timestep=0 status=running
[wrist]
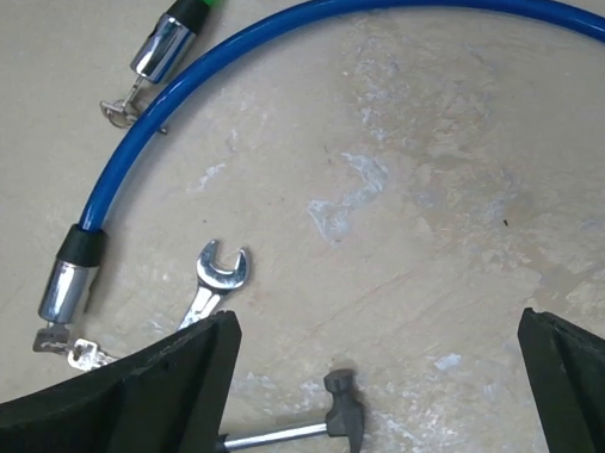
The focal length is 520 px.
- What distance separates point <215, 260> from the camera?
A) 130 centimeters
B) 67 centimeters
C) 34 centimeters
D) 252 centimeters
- C
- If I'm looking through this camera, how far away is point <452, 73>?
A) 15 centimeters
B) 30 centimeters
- B
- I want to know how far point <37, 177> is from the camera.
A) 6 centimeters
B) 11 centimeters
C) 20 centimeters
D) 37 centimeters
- D
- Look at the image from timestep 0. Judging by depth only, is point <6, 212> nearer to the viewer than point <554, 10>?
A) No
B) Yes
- A
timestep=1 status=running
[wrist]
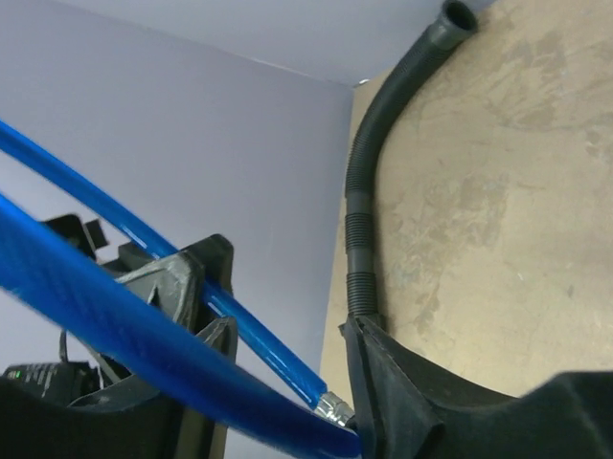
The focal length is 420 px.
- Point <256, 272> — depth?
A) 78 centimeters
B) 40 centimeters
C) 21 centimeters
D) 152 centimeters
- A
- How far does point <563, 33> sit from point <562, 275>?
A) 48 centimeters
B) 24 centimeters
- B
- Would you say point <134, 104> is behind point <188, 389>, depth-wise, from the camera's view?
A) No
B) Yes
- B
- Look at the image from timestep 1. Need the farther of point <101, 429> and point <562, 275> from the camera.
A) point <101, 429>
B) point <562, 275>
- B
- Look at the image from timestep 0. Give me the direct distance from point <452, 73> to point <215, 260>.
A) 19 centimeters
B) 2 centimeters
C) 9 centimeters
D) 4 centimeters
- A
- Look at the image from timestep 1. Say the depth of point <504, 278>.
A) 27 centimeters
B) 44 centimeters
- B
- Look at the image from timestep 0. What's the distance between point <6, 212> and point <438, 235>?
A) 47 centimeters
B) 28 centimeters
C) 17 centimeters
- B
